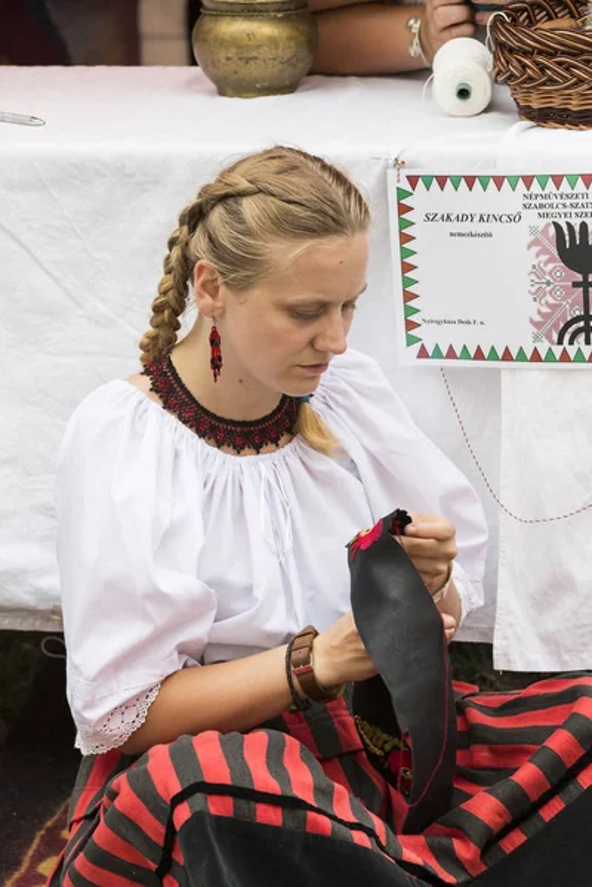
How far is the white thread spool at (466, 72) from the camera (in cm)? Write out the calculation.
Edge pixels: (462, 37), (462, 117)
True size ~ 8.3 cm
Size in pixels = 117 - 37 = 80 px
Focal length ~ 2440 px
Distance from the camera = focal length * true size / size in pixels = 2440 * 8.3 / 80 = 253.2 cm
